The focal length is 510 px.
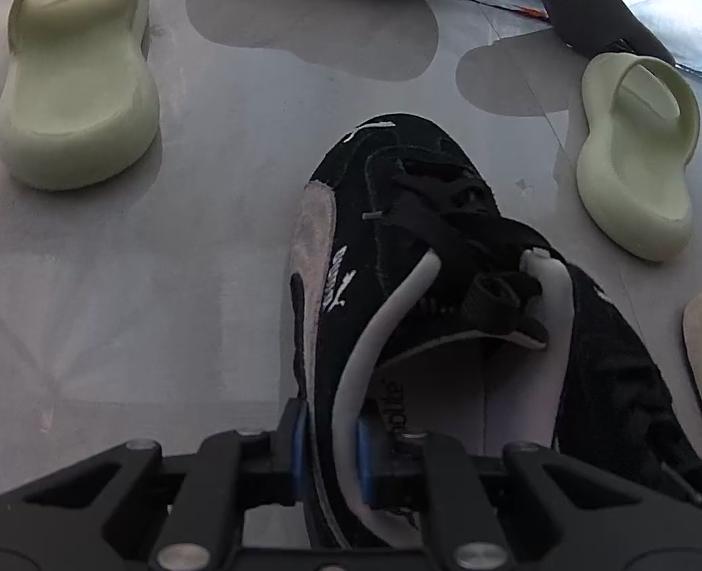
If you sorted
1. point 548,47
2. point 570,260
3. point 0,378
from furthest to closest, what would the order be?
point 548,47 > point 570,260 > point 0,378

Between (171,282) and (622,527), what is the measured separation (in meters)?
0.210

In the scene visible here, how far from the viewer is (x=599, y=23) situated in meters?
0.432

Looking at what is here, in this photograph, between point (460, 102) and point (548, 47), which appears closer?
point (460, 102)

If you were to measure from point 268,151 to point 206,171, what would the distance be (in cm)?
3.8

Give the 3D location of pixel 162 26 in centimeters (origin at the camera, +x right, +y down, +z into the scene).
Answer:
(-14.5, -20.1, 33.9)

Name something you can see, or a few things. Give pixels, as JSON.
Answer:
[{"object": "black suede sneaker", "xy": [428, 250]}]

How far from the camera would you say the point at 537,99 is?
1.279 ft

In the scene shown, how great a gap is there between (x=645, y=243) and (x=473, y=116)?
0.151 m

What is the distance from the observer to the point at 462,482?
0.079 metres

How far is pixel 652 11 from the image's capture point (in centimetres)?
51.1

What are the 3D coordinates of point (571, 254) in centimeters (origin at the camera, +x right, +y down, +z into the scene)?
(13.7, -1.9, 29.5)

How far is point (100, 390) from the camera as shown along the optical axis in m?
0.192

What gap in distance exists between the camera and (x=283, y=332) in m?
0.224

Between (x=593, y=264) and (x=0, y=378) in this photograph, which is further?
(x=593, y=264)

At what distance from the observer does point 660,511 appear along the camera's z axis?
0.063 meters

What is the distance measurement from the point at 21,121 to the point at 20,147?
0.018 metres

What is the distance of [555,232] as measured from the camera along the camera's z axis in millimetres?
301
